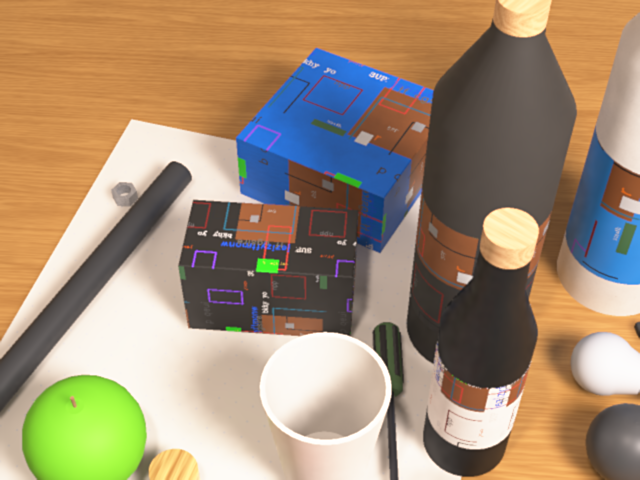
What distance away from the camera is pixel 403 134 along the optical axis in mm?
846

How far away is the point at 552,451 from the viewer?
736 mm

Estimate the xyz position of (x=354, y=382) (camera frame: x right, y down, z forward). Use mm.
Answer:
(23, 96, 692)

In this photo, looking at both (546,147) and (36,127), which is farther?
(36,127)

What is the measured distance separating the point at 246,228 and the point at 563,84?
0.878 feet

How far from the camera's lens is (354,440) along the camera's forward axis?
0.62m

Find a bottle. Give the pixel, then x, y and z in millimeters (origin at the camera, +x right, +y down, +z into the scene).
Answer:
(488, 156), at (99, -49, 604)

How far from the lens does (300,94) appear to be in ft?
2.88

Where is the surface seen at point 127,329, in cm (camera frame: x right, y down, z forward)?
(-15.0, 7.0, 80.2)

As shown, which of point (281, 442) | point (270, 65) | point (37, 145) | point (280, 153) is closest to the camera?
point (281, 442)

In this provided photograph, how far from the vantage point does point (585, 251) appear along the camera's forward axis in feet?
2.57

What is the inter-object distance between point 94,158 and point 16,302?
167 millimetres

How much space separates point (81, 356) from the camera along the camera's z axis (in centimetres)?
78.5

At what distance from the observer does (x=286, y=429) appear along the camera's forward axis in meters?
0.62

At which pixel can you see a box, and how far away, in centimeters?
[340,144], 83.8 centimeters

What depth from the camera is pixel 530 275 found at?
711mm

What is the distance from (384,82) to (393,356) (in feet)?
0.84

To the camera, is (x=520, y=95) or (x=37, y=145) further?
(x=37, y=145)

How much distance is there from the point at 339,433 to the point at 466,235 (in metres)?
0.18
